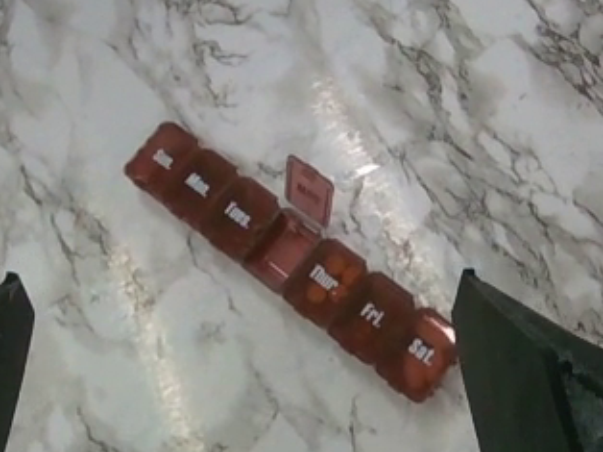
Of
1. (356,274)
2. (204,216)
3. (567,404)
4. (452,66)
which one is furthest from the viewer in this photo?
(452,66)

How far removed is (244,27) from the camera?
45.0 centimetres

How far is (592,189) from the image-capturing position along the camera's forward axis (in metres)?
0.384

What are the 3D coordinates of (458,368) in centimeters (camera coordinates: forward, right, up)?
(36.9, 7.5, -6.8)

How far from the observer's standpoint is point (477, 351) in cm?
13.7

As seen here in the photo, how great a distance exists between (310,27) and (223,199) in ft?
0.403

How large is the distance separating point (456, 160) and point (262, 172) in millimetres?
105

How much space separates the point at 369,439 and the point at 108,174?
209 mm

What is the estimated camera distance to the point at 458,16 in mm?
427

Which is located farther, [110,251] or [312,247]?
[110,251]

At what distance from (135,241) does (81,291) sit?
4.1 centimetres

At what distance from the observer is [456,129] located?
407mm

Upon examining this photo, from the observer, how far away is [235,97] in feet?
1.432

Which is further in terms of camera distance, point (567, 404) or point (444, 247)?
point (444, 247)

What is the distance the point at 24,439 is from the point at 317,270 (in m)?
0.182

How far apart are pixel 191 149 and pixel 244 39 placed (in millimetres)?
86

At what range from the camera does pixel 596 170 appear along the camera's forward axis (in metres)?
0.387

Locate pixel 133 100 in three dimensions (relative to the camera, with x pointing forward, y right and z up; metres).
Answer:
(0.448, -0.101, 0.075)

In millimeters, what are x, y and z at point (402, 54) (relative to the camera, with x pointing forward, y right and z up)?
(426, 57, 97)

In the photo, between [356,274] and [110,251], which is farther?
[110,251]

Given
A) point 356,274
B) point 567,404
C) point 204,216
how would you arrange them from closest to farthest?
point 567,404 < point 356,274 < point 204,216

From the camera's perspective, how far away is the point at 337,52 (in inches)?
17.07

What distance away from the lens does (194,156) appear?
40.2cm
